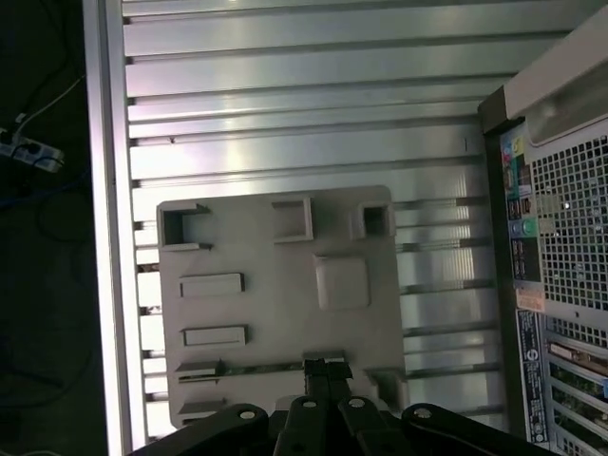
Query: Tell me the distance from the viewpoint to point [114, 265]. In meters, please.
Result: 0.349
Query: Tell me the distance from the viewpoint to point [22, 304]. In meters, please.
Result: 1.147
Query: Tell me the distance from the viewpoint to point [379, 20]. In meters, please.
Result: 0.363
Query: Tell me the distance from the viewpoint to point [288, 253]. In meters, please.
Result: 0.344
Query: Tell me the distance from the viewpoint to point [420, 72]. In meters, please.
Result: 0.361
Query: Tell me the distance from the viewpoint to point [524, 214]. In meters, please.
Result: 0.315
